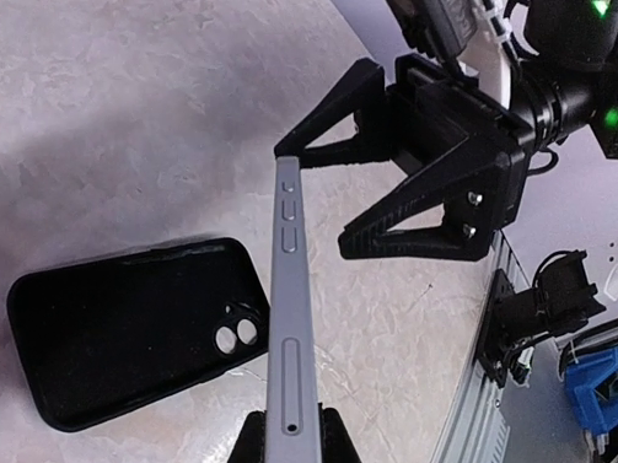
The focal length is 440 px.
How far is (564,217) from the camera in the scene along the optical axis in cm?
65.3

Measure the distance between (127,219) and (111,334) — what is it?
0.069 metres

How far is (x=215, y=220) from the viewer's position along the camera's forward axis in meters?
0.281

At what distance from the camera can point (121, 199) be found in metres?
0.234

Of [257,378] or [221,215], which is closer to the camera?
[257,378]

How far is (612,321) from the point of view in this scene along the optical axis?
672 millimetres

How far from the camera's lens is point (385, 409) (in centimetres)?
32.6

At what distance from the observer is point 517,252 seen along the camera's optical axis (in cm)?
72.4

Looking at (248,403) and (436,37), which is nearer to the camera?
(436,37)

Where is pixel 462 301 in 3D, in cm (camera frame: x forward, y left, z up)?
(50.0, -18.6, -8.5)

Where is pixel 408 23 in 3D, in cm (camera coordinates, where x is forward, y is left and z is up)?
(17.8, -4.6, 9.3)

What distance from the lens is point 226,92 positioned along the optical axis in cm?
33.9

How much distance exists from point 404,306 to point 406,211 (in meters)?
0.245

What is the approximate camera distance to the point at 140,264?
0.226 m

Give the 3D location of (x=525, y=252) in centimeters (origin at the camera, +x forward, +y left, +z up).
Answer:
(71.6, -38.9, -4.0)

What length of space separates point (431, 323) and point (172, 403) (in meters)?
0.292

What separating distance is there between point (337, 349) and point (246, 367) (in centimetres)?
8.6

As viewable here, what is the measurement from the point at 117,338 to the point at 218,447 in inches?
3.25

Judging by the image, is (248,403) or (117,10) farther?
(117,10)

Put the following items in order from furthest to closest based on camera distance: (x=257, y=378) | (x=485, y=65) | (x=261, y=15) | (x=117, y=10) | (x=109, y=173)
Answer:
(x=261, y=15), (x=117, y=10), (x=257, y=378), (x=109, y=173), (x=485, y=65)

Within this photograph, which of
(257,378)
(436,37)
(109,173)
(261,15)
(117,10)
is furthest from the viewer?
(261,15)

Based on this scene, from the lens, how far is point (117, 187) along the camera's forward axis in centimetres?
23.6

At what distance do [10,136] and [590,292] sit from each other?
56.9 cm
